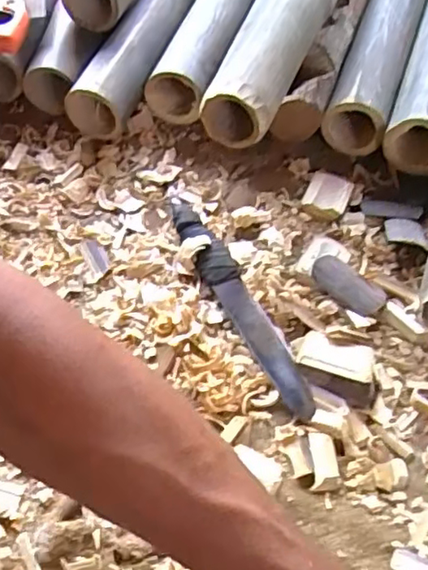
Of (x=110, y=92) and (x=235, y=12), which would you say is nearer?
(x=110, y=92)

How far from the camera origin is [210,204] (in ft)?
2.267

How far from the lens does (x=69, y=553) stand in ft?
1.619

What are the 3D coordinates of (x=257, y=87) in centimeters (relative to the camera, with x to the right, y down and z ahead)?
(3.7, -17.8, 54.9)

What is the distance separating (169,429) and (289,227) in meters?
0.433

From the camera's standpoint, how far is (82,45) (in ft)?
2.418

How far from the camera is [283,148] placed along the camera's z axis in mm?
742

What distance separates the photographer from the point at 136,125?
74.9 cm

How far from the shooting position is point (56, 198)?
683 mm

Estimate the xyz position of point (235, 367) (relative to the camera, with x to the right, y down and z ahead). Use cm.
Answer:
(1.8, 7.7, 59.2)

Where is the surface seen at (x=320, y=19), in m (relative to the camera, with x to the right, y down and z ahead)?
(0.113, -0.287, 0.665)

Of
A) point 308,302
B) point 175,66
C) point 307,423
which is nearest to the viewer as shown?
point 307,423

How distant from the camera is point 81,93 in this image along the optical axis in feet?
2.241

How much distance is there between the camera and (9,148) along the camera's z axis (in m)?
0.720

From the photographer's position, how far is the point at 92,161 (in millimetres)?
709

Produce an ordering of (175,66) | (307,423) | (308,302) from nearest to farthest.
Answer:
1. (307,423)
2. (308,302)
3. (175,66)

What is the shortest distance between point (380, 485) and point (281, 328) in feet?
0.542

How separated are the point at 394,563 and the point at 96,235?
0.412m

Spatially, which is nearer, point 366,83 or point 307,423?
point 307,423

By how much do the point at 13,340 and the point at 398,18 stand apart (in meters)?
0.711

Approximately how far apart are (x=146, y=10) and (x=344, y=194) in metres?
0.338

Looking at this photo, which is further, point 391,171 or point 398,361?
point 391,171
